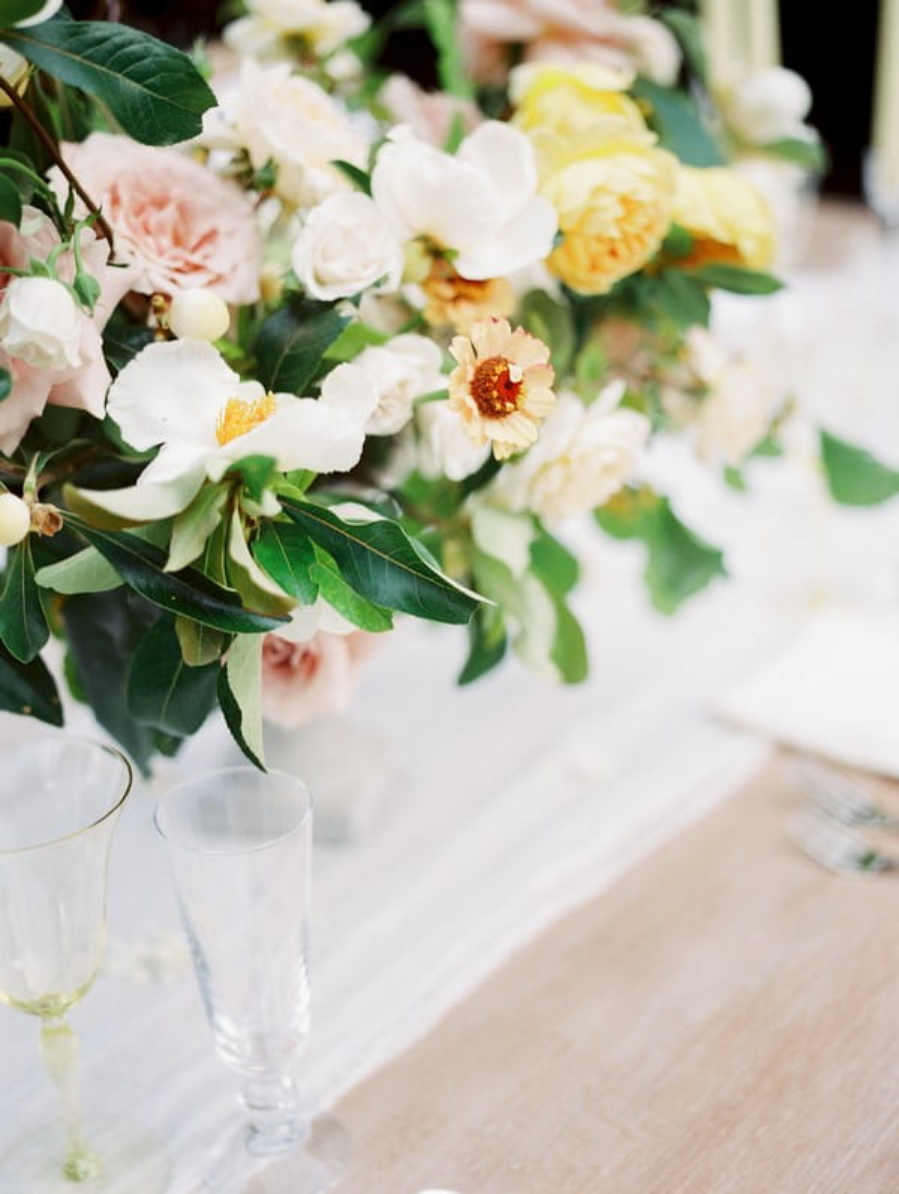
- Looking at the picture, what's the actual width of the white rose at pixel column 468, row 198?
- Somewhere near 77 mm.
- What distance separates the blush pink rose at pixel column 170, row 217 from the camera?
- Maybe 781 mm.
- I'd like to know the distance between the clear glass goblet at pixel column 255, row 959 and the green leaf at pixel column 174, row 585.
- The distance is about 157 mm.
- distance camera the white camellia flower at pixel column 224, row 424
- It's roughly 698 mm from the lens.
